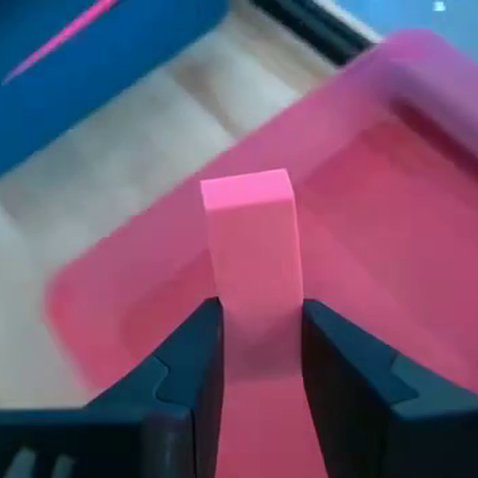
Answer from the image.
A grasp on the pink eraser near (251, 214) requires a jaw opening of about 19 millimetres.
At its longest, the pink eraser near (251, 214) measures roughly 48 millimetres.
